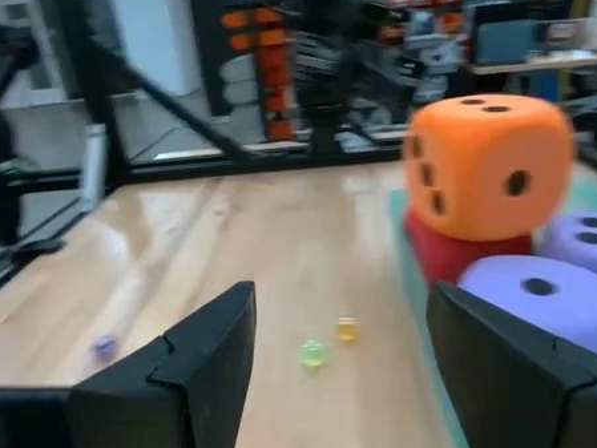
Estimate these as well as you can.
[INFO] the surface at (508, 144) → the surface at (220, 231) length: 37.0 cm
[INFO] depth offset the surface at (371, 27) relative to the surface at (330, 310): 14.9 cm
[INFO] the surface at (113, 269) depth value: 48.1 cm
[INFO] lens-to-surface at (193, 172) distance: 73.1 cm
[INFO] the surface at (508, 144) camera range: 24.2 cm
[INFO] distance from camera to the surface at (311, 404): 28.4 cm
